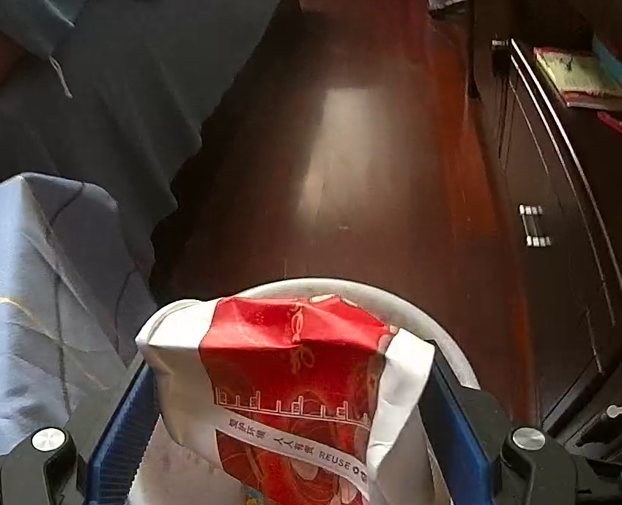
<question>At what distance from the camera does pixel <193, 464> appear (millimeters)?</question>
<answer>322 mm</answer>
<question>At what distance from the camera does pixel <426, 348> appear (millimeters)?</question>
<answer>91 mm</answer>
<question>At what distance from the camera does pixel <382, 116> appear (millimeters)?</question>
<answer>1235 mm</answer>
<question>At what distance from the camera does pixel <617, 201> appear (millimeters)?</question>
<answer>407 mm</answer>
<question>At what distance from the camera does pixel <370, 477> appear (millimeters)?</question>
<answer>87 mm</answer>
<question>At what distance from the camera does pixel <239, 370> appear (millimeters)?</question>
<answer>100 mm</answer>
